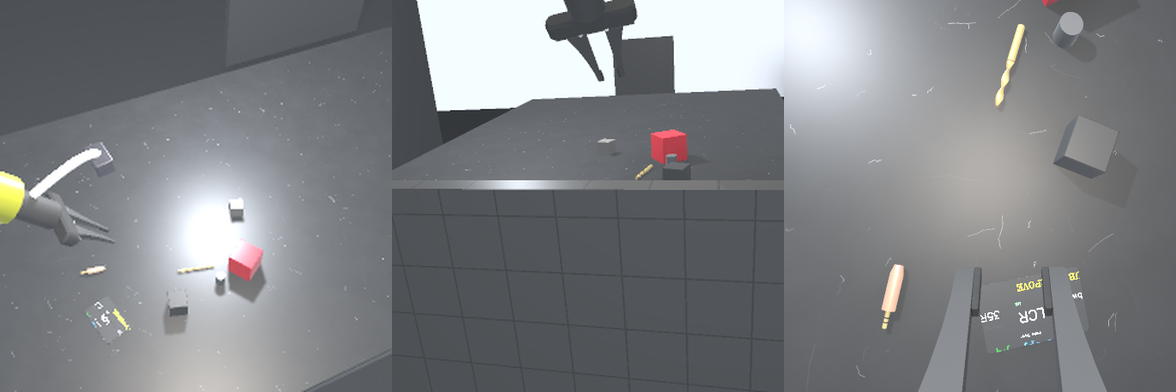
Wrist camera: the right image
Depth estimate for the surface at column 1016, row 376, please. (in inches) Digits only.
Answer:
13
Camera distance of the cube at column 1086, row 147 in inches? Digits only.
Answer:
13
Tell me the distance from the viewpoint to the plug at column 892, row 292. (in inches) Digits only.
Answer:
13
